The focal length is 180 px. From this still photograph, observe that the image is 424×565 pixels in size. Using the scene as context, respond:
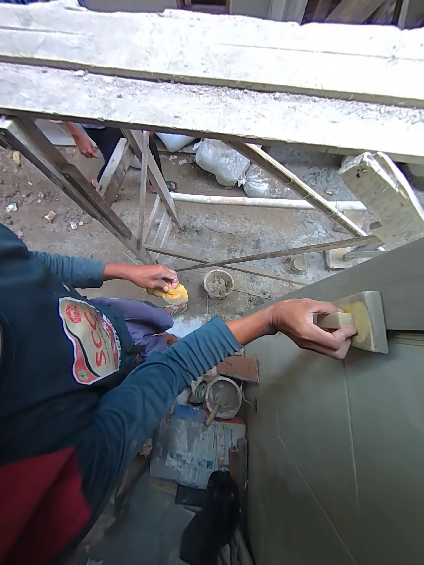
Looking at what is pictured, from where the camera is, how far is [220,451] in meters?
1.074

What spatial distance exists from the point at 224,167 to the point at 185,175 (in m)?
0.463

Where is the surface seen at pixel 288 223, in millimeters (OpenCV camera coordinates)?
(712, -547, 1664)

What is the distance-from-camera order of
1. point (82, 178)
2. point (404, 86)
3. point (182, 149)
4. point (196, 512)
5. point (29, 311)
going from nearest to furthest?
point (29, 311), point (404, 86), point (82, 178), point (196, 512), point (182, 149)

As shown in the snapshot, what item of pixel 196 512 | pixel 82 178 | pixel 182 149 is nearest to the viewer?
pixel 82 178

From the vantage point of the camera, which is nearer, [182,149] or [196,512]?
[196,512]

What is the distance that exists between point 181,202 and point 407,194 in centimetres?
160.7

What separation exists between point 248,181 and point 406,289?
168.8 centimetres

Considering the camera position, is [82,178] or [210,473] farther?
[210,473]

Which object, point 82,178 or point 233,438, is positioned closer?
point 82,178

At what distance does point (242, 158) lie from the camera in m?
1.521

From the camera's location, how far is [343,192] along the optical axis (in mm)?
1692

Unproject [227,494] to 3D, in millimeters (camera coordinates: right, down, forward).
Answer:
(83, 1172, 990)

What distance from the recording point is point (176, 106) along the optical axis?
1.190 ft

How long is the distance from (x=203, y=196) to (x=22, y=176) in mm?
1952

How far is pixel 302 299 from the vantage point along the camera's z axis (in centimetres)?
32.9

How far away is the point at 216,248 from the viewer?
1.618 m

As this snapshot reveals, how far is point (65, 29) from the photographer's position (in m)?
0.394

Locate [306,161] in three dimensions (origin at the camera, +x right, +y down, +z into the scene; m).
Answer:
(0.907, -1.167, 1.726)

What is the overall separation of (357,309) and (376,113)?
362mm

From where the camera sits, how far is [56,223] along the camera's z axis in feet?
5.563

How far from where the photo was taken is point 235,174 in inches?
62.89

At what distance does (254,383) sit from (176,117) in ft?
3.647
